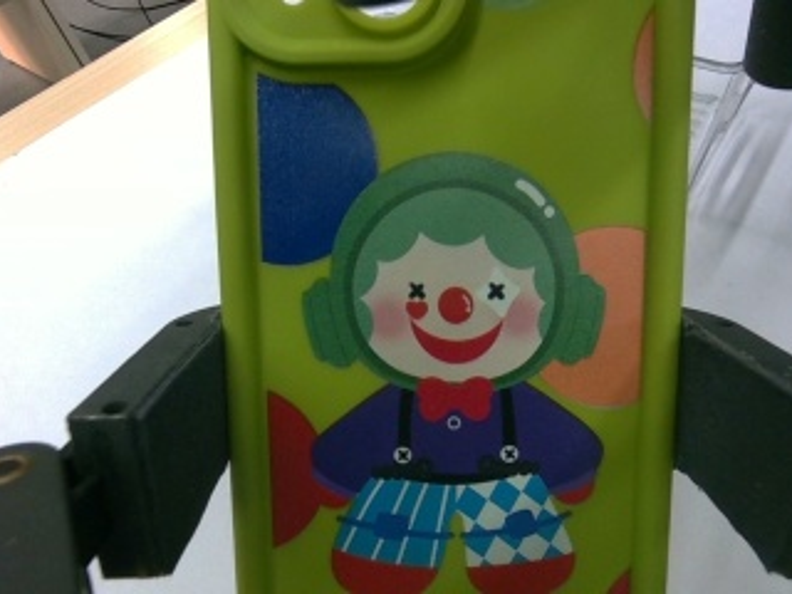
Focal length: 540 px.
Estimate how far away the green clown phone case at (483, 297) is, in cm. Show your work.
True span ≈ 6.8 cm
Edge pixels: (223, 297), (679, 297)
Apparent span = 679 − 223 = 456 px
Depth = focal length × true span ÷ apparent span = 540 × 6.8 ÷ 456 = 8.1 cm
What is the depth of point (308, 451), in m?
0.084
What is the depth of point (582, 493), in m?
0.085
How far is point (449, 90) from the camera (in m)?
0.076
